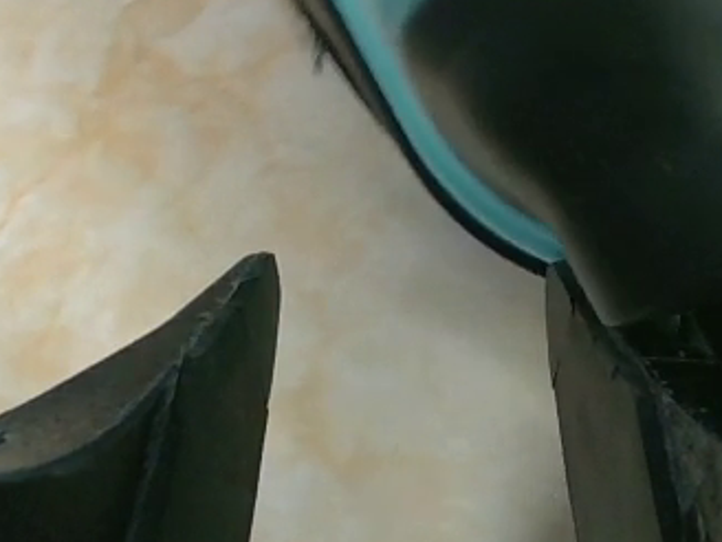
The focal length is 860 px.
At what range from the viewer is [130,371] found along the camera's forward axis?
0.099 metres

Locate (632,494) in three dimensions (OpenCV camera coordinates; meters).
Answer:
(0.029, 0.024, 0.094)

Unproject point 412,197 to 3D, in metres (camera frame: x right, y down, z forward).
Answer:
(0.018, -0.026, 0.300)

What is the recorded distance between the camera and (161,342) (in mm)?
108

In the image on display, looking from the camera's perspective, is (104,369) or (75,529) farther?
(104,369)

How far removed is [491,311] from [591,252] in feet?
0.618

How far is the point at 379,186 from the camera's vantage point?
304mm

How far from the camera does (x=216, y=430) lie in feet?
0.359

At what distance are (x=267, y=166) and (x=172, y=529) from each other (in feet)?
0.761

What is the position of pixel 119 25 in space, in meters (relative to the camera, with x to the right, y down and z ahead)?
(-0.094, -0.096, 0.332)

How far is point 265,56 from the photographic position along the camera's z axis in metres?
0.317

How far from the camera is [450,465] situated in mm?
292

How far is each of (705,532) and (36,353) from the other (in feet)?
0.976

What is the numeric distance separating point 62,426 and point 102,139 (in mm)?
265

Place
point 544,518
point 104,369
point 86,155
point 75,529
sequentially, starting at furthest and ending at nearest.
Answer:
point 86,155
point 544,518
point 104,369
point 75,529

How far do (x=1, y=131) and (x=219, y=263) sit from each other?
10.7cm

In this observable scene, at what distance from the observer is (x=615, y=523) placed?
4.07 inches

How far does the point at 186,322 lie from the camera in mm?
116

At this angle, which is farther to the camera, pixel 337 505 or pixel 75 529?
pixel 337 505

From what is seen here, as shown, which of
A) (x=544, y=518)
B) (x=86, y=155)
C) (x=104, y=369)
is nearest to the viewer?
(x=104, y=369)

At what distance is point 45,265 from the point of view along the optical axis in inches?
13.03

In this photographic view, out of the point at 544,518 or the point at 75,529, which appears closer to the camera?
the point at 75,529

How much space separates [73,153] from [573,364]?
256mm
